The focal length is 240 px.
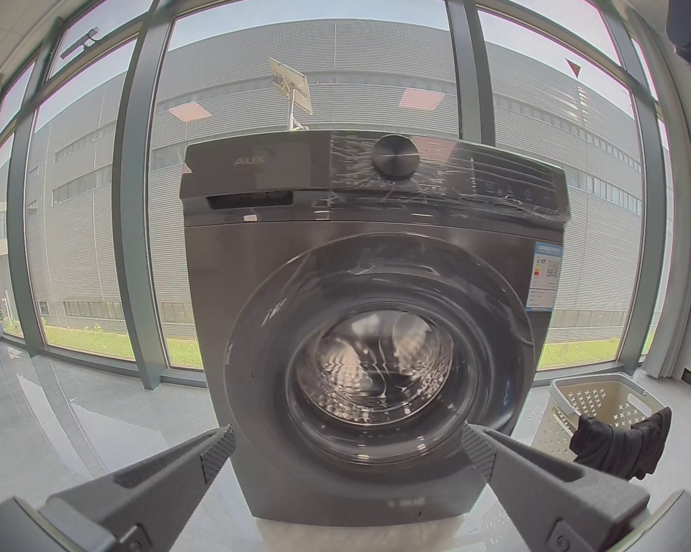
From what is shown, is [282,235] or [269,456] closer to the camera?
[282,235]

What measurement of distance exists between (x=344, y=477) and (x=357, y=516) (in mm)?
177

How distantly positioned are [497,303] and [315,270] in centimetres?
24.0

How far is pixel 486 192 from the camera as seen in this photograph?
0.291 meters

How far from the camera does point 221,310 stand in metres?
0.325

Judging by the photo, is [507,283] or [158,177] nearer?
[507,283]

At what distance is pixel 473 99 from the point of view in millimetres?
767

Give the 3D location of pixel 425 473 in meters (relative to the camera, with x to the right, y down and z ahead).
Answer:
(0.166, 0.393, 0.376)

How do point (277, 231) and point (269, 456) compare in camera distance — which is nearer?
point (277, 231)

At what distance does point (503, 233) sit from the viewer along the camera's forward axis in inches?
11.97

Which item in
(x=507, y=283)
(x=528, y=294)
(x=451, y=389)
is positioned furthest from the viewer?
(x=451, y=389)

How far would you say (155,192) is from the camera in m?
0.937

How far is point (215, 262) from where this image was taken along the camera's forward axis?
0.314m

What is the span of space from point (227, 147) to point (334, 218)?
0.177 m

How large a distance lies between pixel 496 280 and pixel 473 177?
138mm

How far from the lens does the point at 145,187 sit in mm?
919

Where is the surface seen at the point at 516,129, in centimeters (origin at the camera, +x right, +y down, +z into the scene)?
(74.2, -66.7, 85.6)

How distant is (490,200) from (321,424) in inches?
17.86

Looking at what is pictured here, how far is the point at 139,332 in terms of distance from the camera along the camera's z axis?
0.894m

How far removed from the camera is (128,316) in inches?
33.83

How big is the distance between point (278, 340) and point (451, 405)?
1.034 feet

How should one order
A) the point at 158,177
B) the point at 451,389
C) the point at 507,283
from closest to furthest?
the point at 507,283
the point at 451,389
the point at 158,177

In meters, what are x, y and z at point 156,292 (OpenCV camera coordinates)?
(-0.931, 0.058, 1.006)
